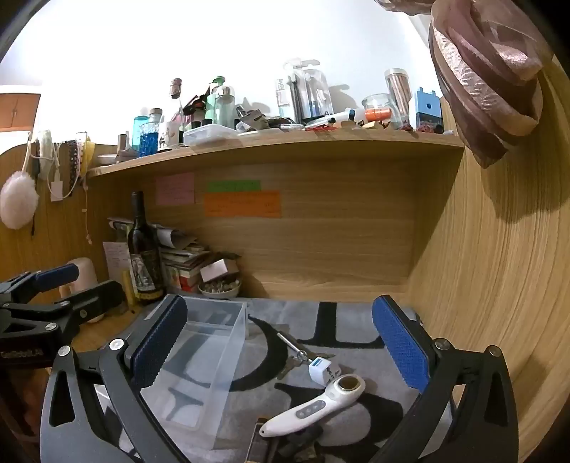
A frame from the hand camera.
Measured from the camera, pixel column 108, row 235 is 48 cm away.
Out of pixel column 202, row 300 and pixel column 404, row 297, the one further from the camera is pixel column 404, row 297.
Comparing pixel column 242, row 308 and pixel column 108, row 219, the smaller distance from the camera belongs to pixel column 242, row 308.
